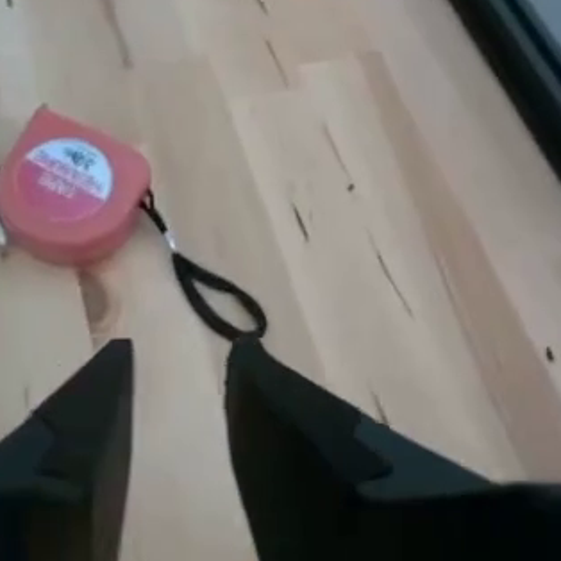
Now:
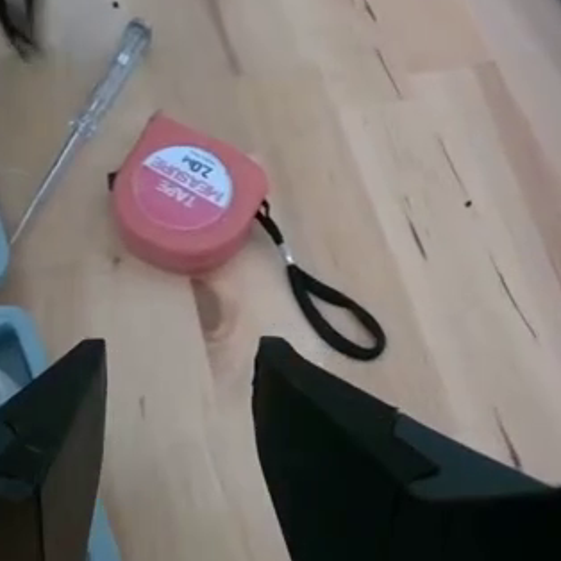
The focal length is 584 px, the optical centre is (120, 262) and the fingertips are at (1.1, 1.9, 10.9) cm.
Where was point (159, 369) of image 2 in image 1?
[43, 361]
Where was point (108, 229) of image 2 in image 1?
out of view
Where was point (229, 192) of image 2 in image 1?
[110, 183]
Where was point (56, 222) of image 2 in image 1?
out of view
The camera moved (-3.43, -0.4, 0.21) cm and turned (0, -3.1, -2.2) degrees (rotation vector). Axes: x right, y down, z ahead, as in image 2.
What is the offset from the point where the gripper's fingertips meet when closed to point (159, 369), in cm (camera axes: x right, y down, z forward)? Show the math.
In image 1: (43, 361)
Lens distortion: small
Corrected for the turn = (43, 361) rotated by (0, 3.1, 2.2) degrees = (71, 358)
Disparity in x = 71 − 159 = -88 px
Pixels from centre = 71 − 120 = -49 px
Depth = (focal length × move right − pixels from centre × move ahead) ÷ disparity = (584 × (-3.43) − (-49) × 0.21) ÷ (-88) = (-2003.12 − (-10.29)) ÷ (-88) = -1992.83 ÷ (-88) = 22.6 cm
Right of the camera = (x − centre x) × depth ÷ focal length = (159 − 120) × 22.6 ÷ 584 = 1.5 cm
Down from the camera = (y − centre y) × depth ÷ focal length = (369 − 262) × 22.6 ÷ 584 = 4.1 cm
From the fingertips = (right, down, depth) − fingertips = (1.5, 4.1, 22.6) − (1.1, 1.9, 10.9) = (0.4, 2.2, 11.7) cm
Between the fingers? no
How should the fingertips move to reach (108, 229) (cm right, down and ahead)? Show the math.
In image 1: out of view, so can't triangulate
Depth by eye ≈ 25.4 cm
Right of the camera = (x − centre x) × depth ÷ focal length = (108 − 120) × 25.4 ÷ 584 = -0.5 cm
Down from the camera = (y − centre y) × depth ÷ focal length = (229 − 262) × 25.4 ÷ 584 = -1.4 cm
From the fingertips = (right, down, depth) − fingertips = (-0.5, -1.4, 25.4) − (1.1, 1.9, 10.9) = (-1.6, -3.3, 14.5) cm
Between the fingers? no
